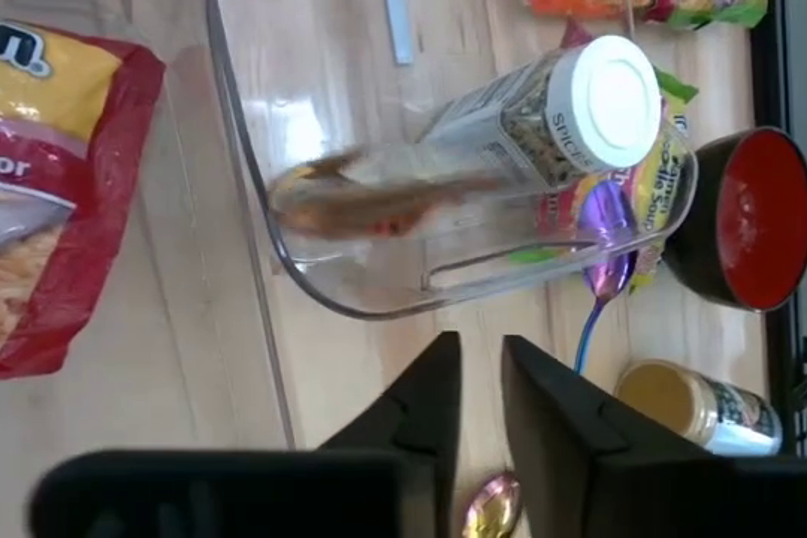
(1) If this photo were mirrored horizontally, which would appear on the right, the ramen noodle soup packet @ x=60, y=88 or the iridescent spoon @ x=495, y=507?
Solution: the ramen noodle soup packet
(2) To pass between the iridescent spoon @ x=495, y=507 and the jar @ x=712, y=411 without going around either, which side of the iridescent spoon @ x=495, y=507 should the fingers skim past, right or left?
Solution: right
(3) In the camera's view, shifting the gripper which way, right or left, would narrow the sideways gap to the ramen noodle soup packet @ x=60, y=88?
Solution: left
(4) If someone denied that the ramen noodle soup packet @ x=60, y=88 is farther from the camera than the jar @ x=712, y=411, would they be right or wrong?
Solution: right
